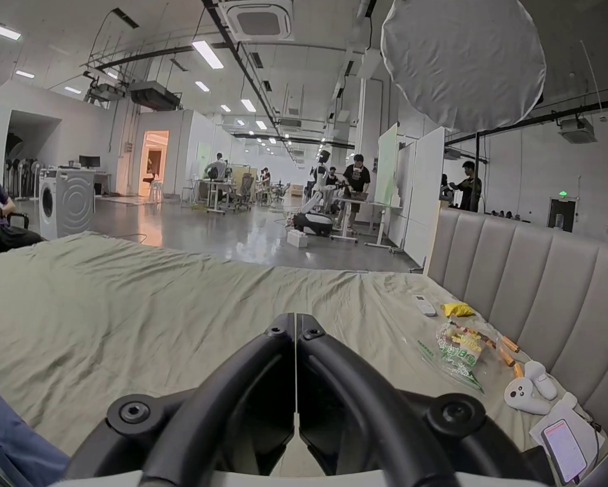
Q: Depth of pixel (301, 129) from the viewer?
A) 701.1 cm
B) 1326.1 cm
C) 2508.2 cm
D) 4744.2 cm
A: A
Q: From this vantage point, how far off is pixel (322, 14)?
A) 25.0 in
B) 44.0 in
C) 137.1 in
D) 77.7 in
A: C
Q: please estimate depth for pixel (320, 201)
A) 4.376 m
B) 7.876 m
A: A
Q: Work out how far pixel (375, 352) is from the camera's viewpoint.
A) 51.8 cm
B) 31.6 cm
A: A
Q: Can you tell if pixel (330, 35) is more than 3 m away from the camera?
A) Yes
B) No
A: A
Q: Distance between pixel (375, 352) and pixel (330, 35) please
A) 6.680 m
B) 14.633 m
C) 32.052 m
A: A
